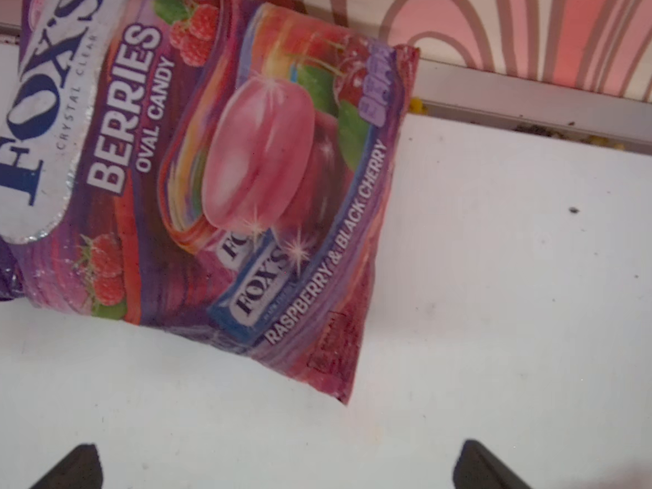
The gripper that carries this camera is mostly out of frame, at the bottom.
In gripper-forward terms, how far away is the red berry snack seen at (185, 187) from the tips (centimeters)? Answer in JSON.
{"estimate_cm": 5.6}

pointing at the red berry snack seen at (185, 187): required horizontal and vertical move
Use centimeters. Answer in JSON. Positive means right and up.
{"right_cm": -2.7, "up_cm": 5.2}

